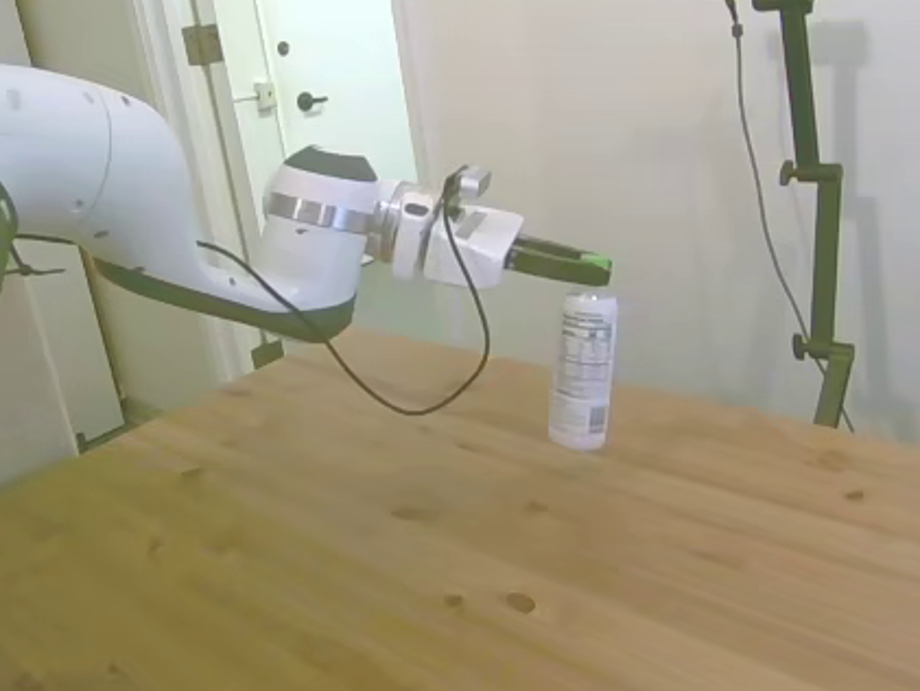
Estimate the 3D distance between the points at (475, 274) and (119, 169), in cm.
32.4
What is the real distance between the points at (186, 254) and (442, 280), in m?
0.23
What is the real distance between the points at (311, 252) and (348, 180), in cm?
7.2
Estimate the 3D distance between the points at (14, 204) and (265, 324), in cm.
25.2
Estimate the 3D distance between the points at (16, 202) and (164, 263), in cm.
12.7
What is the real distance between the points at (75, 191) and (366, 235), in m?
0.28
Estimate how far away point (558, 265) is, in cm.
84.9
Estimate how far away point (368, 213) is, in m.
0.80
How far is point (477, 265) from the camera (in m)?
0.79
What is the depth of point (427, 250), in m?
0.80
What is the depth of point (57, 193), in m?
0.56
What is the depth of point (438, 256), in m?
0.80
